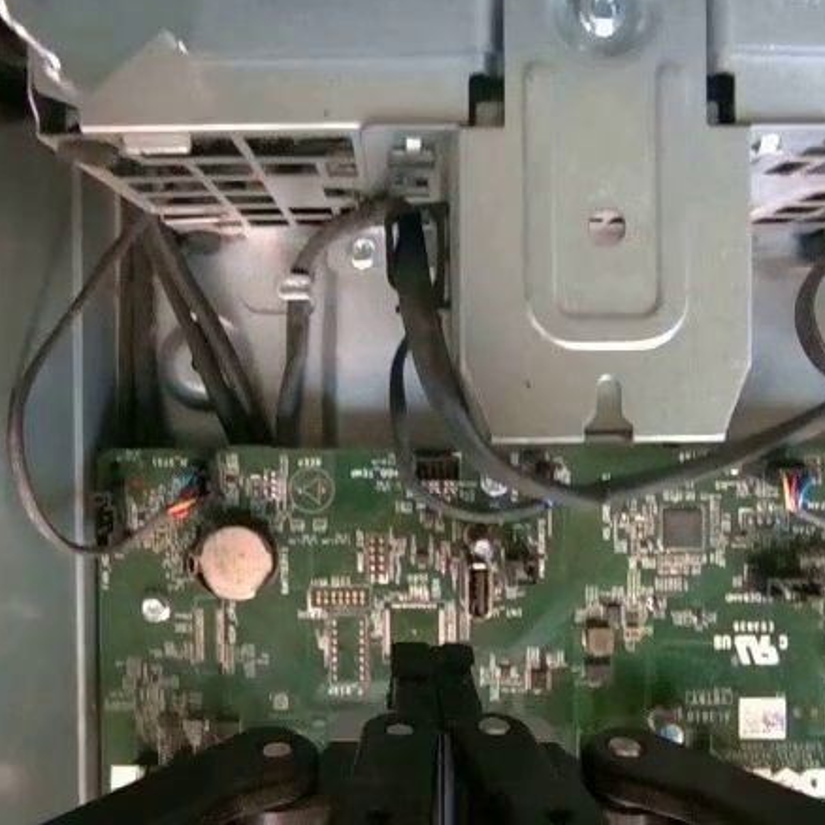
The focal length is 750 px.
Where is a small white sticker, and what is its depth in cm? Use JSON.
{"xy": [763, 712], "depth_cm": 20.5}
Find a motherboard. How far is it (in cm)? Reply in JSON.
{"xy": [695, 616], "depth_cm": 20.5}
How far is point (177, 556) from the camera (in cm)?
20.8
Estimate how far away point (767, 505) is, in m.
0.205
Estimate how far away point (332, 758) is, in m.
0.106
